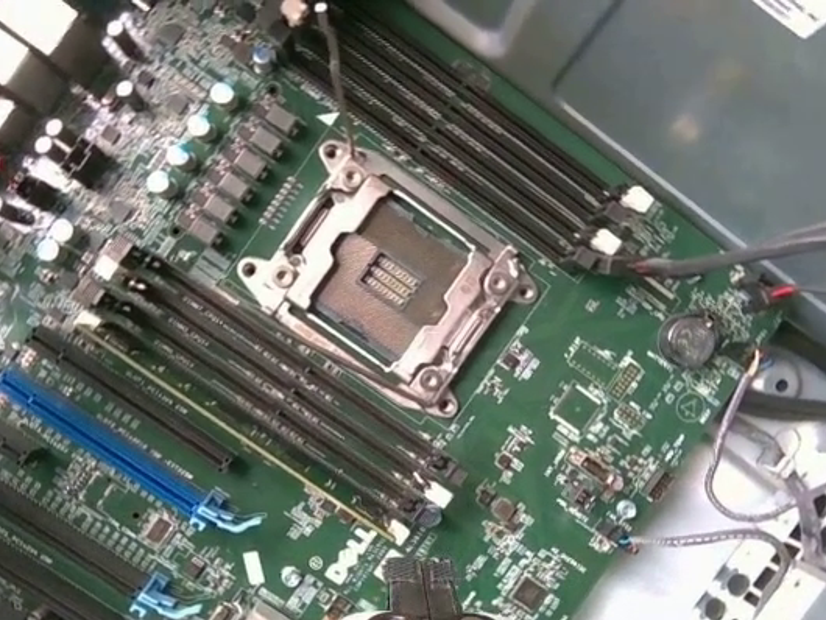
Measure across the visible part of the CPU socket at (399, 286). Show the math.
Actual span ≈ 8.3 cm
Edges: (301, 219), (477, 341)
Apparent span = √((477 − 301)² + (341 − 219)²) = 214 px
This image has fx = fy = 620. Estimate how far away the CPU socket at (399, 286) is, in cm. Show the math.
Depth = focal length × actual span / apparent span = 620 × 8.3 / 214 = 24.0 cm
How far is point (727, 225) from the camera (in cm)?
24.0
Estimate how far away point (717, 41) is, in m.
0.165
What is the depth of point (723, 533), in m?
0.252
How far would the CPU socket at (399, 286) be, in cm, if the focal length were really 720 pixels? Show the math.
Depth = focal length × actual span / apparent span = 720 × 8.3 / 214 = 27.9 cm
